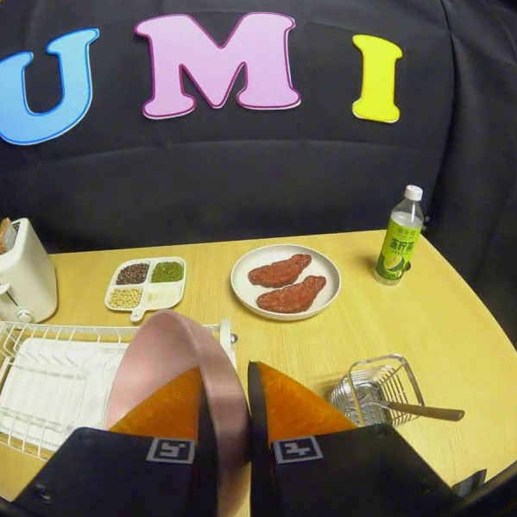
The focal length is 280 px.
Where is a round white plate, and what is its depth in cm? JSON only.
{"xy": [245, 290], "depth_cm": 48.9}
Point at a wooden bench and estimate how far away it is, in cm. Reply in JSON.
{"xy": [435, 335], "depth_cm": 36.6}
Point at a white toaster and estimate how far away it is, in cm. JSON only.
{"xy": [16, 279], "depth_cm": 36.8}
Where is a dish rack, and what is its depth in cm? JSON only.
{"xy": [38, 382], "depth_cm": 31.3}
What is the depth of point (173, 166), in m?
0.575
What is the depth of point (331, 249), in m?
0.594
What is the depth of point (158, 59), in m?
0.421
